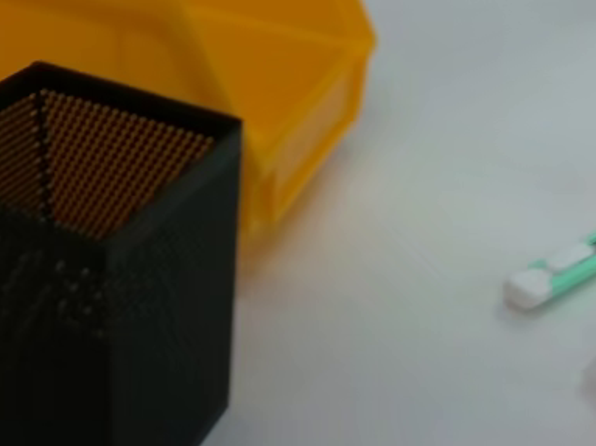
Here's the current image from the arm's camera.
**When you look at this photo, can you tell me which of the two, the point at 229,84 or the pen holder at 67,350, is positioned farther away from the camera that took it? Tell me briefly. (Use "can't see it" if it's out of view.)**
That's the point at 229,84.

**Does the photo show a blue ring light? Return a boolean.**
False

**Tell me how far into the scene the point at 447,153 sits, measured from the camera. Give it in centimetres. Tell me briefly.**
The point at 447,153 sits about 48.4 centimeters away.

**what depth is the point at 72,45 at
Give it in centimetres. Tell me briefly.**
The point at 72,45 sits about 33.9 centimeters away.

